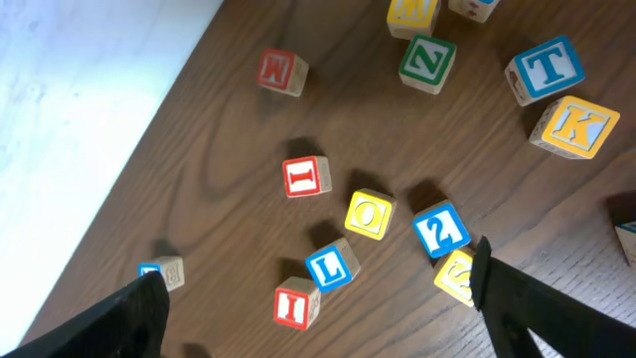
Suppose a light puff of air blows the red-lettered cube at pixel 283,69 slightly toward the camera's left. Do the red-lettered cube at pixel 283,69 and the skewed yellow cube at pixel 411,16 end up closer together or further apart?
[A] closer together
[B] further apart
[B] further apart
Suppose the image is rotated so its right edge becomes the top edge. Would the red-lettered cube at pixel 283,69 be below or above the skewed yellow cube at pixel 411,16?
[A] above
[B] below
[B] below
